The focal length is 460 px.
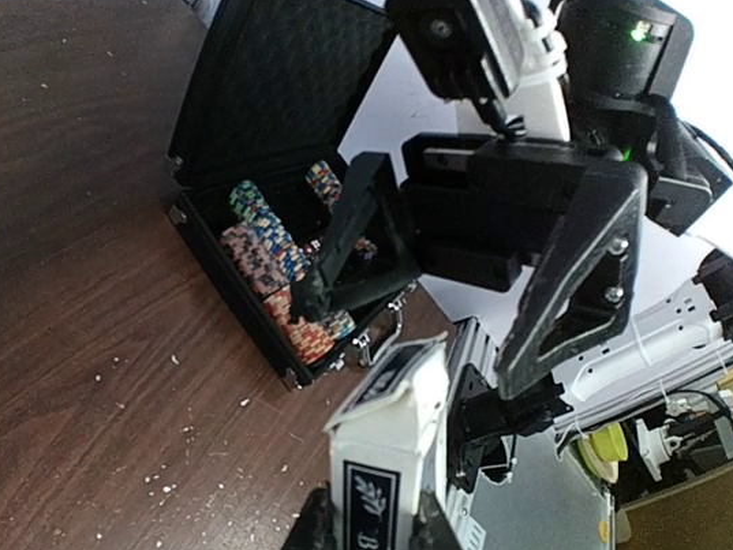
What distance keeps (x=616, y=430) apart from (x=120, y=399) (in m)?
0.924

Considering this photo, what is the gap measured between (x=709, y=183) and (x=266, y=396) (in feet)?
1.224

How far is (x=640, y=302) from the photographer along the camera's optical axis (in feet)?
2.084

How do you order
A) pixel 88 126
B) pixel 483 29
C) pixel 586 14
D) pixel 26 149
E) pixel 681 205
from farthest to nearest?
1. pixel 88 126
2. pixel 26 149
3. pixel 681 205
4. pixel 586 14
5. pixel 483 29

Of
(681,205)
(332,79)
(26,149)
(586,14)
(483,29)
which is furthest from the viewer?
(332,79)

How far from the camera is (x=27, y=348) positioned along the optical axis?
24.8 cm

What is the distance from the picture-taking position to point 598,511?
0.755 m

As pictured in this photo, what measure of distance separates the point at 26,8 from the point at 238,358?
458mm

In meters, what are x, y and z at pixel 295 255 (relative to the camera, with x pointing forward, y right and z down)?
(0.438, -0.068, -0.018)

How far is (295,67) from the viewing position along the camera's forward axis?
1.371 ft

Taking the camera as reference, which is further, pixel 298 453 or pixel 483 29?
pixel 298 453

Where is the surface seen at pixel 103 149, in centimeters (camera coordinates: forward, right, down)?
(37.1, -24.6, -11.7)

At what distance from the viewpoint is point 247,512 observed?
30.9cm

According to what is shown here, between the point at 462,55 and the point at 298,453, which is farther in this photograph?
the point at 298,453

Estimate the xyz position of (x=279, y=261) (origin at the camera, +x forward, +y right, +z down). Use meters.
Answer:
(0.426, -0.082, -0.013)

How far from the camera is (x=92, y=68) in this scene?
1.312ft

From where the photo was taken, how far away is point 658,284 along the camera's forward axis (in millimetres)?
612

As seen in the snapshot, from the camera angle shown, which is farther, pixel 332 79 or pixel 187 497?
pixel 332 79

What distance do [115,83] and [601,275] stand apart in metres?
0.491

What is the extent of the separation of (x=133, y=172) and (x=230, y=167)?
0.096 m

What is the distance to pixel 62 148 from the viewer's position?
1.104 feet

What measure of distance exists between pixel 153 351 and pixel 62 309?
0.256 ft

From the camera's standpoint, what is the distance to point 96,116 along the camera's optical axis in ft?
1.249
